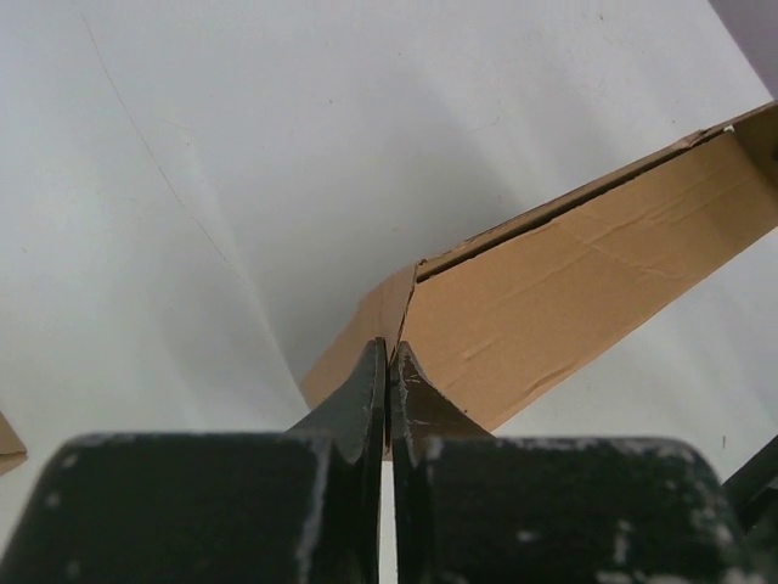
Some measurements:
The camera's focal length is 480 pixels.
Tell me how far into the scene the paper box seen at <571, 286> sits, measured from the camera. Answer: 21.6 cm
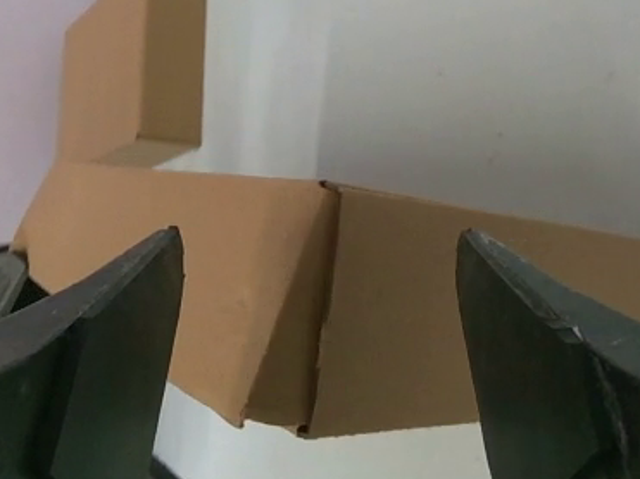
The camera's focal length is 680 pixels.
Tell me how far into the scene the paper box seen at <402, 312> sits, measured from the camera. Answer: 18.3 cm
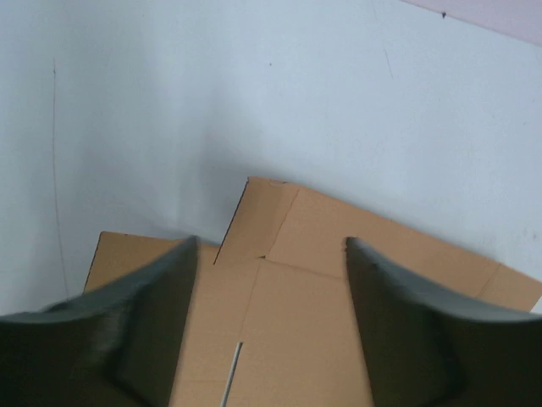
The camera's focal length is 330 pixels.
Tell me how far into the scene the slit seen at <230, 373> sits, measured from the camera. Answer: 23.4 cm
